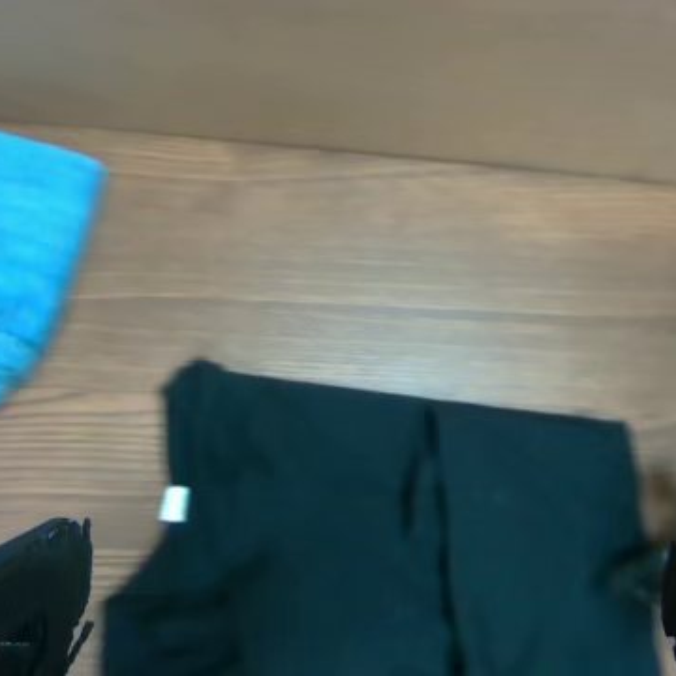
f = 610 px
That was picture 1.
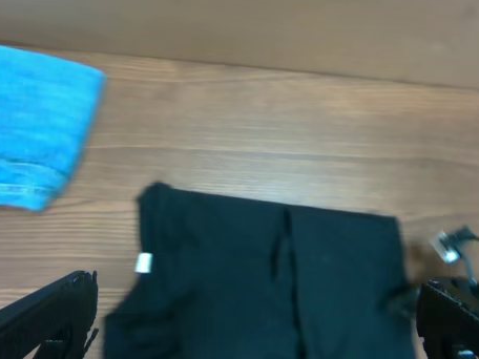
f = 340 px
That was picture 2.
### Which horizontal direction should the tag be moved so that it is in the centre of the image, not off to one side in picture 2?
Right

